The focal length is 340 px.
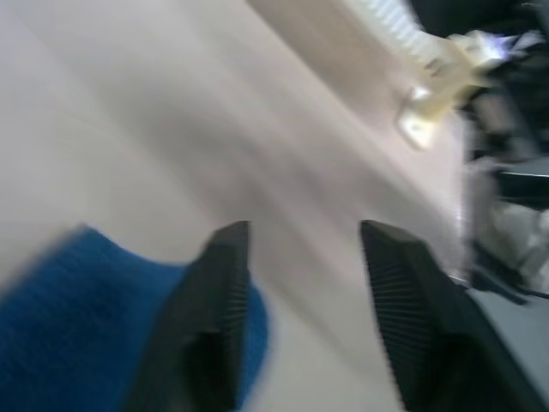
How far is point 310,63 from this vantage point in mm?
288

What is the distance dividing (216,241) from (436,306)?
5.1 centimetres

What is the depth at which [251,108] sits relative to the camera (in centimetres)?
21.1

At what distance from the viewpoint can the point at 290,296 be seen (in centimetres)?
15.1

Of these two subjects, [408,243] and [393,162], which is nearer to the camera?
[408,243]

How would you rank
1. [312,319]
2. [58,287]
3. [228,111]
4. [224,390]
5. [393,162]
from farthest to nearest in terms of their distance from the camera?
[393,162] > [228,111] > [312,319] > [58,287] > [224,390]

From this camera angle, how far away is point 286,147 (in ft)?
0.696

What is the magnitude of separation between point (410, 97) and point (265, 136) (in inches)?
10.28

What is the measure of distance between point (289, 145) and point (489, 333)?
0.167 meters

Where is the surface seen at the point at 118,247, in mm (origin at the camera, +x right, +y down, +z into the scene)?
(-54, 14, 117)

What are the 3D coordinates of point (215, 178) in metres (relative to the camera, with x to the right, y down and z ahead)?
(-0.028, -0.013, 0.167)

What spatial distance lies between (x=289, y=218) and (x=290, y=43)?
17.6 centimetres

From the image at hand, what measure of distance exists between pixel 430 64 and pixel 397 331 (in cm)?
29.8

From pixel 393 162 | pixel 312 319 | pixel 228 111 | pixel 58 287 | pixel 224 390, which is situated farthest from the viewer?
pixel 393 162

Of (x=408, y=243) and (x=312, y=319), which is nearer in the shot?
(x=408, y=243)

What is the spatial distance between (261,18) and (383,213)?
0.184 m

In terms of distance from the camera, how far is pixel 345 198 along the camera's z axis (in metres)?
0.219

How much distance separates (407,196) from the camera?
0.281 metres

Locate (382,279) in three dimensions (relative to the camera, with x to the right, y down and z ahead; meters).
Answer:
(0.028, 0.019, 0.088)

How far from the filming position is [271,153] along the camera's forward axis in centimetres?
20.1

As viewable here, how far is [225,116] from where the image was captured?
0.638ft

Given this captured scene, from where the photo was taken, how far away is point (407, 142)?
13.11 inches

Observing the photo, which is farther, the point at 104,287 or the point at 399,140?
the point at 399,140
